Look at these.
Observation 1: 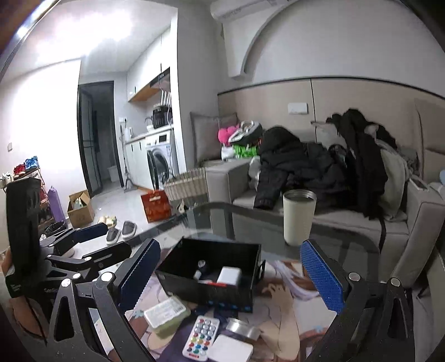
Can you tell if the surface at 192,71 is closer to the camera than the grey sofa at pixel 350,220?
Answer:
no
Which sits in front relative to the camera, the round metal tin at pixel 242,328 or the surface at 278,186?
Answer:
the round metal tin at pixel 242,328
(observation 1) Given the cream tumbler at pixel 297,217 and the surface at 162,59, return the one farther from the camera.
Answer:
the surface at 162,59
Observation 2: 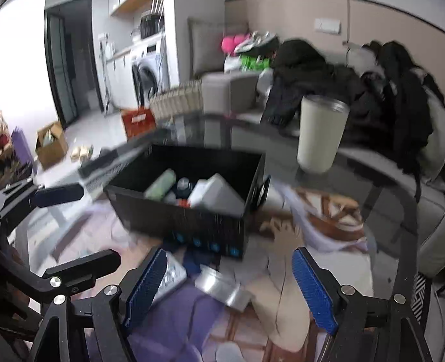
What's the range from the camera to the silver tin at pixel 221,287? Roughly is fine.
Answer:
approximately 137mm
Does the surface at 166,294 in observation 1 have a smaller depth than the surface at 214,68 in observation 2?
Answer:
yes
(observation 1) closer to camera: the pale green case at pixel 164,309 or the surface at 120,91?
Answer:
the pale green case at pixel 164,309
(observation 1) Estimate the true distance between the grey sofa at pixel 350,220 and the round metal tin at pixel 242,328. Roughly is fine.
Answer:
approximately 690mm
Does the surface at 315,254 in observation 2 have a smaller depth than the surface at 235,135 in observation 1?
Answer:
yes
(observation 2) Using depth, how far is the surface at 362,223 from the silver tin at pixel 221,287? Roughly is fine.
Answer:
approximately 234mm
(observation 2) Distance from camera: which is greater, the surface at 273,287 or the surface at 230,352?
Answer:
the surface at 273,287
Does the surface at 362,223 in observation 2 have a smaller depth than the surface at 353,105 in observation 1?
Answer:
yes
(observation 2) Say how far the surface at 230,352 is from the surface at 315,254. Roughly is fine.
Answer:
approximately 147mm
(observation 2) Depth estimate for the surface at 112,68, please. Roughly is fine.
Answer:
approximately 2110mm
